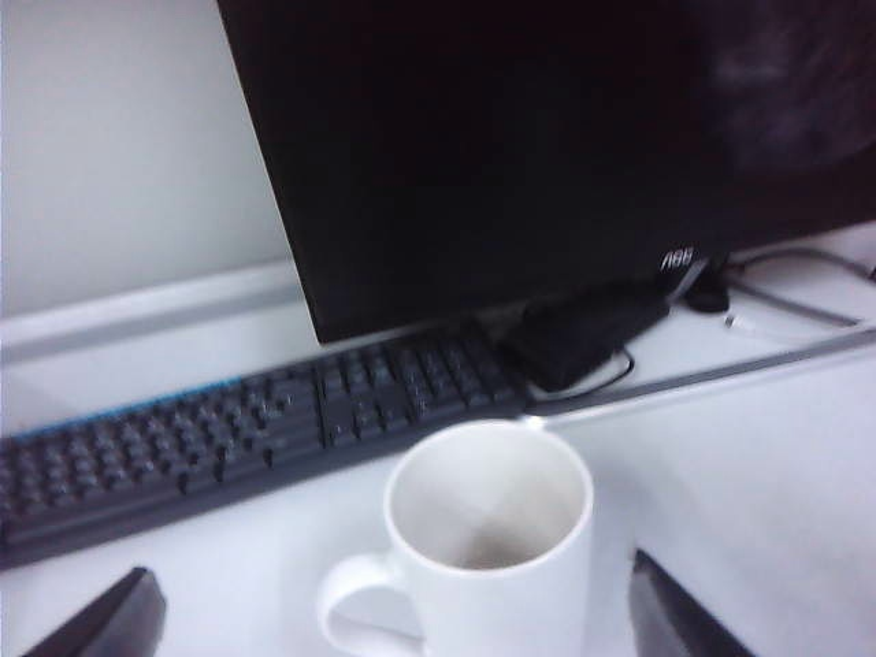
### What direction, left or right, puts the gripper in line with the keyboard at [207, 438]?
left

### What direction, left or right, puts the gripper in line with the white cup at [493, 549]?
right

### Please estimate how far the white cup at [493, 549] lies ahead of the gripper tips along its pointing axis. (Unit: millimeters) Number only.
154

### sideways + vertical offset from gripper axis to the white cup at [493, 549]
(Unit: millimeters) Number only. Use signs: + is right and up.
29, -166

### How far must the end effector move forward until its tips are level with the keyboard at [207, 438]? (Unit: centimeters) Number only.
30.1

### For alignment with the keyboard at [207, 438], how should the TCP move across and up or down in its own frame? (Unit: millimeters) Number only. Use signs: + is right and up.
-174, -216

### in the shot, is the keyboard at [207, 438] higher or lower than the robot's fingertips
higher

